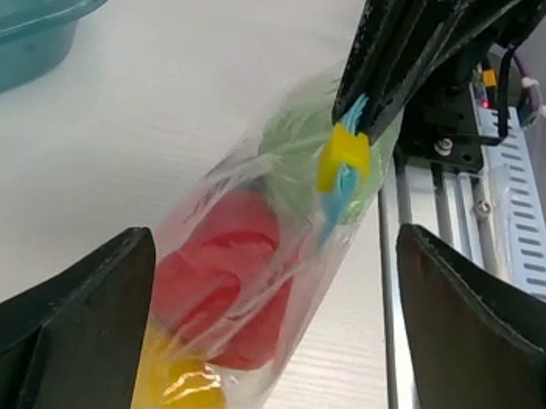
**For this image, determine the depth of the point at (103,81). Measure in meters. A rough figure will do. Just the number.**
0.41

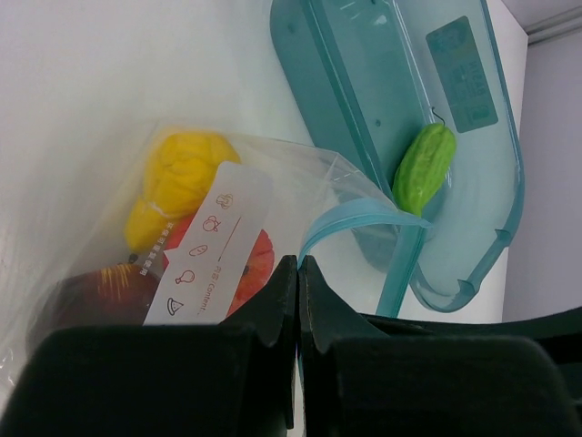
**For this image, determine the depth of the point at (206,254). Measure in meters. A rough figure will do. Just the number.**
0.17

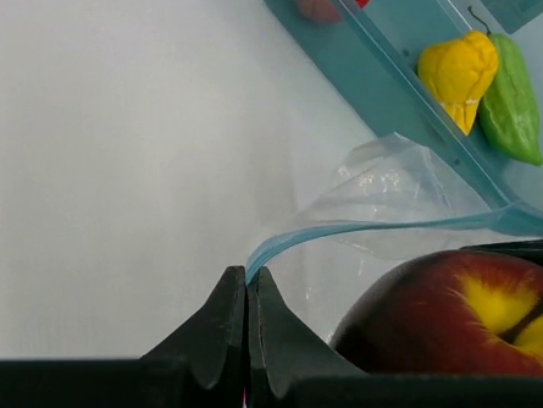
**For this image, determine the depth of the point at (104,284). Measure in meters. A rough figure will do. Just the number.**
0.28

